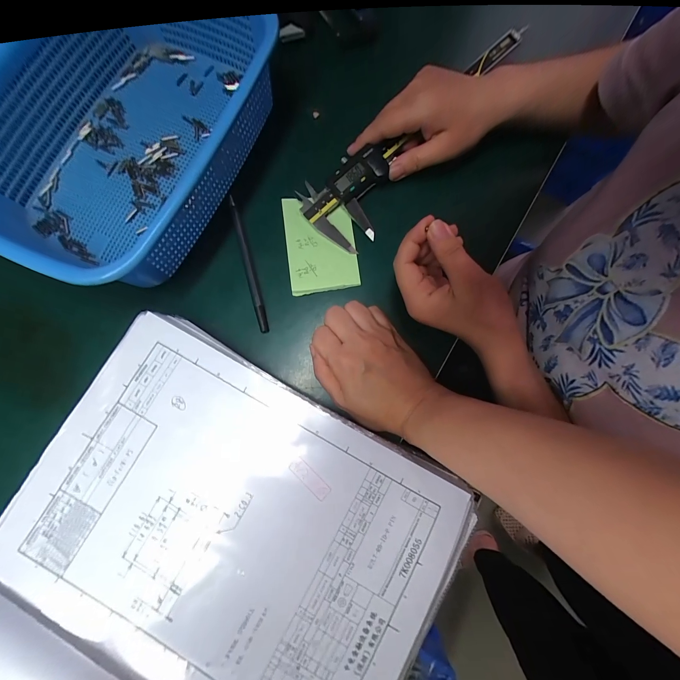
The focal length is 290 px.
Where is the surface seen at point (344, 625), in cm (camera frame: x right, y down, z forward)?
(0.3, 20.2, 20.8)

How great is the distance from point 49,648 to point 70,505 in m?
0.085

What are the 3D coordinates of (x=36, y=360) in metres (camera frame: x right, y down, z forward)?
(-0.275, 0.019, 0.267)

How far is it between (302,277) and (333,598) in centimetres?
25.7

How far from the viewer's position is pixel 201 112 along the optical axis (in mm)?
291

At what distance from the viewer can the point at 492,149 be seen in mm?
287

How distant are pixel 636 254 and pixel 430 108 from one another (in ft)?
0.625

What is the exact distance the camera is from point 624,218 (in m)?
0.199

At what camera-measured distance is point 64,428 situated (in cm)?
22.5

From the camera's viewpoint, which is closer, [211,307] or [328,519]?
[328,519]

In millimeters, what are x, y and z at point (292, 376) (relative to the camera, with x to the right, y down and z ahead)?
(-44, 34, 270)

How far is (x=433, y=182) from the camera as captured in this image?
0.983 ft

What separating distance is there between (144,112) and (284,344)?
266 mm

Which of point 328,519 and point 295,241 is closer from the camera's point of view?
point 328,519

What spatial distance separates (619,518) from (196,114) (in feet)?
1.361

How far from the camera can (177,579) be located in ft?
0.701

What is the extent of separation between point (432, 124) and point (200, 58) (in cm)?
24.3

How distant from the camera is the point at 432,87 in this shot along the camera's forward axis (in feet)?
0.792

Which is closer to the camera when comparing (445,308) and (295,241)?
(445,308)

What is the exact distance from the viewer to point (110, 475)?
0.732 ft

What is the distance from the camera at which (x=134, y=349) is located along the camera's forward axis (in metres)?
0.237
